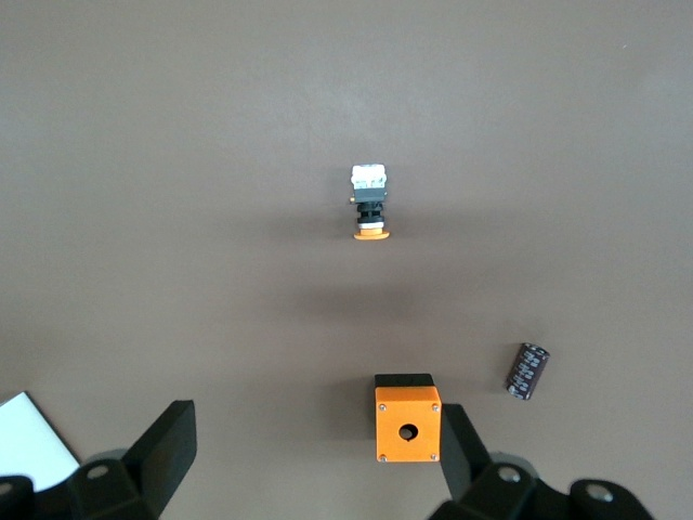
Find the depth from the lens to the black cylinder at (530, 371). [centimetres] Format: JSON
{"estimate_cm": 49.4}
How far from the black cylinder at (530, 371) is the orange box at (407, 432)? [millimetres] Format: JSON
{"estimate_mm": 162}
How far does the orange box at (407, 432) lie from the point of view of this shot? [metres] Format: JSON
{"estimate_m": 0.479}
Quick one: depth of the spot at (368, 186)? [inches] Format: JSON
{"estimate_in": 17.3}
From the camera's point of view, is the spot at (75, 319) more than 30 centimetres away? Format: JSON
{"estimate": true}
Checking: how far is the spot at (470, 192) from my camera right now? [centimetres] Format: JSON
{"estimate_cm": 46.5}
